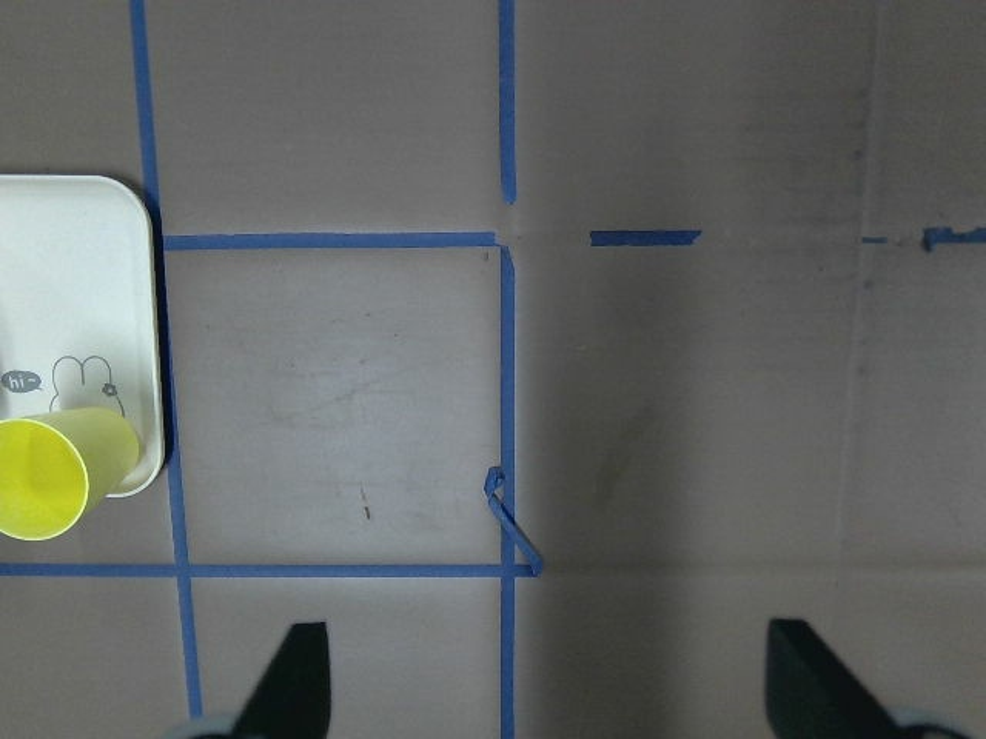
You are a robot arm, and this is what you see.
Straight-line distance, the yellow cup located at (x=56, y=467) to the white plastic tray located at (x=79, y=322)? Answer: Close to 10.0cm.
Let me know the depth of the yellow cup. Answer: Roughly 48.1cm from the viewpoint.
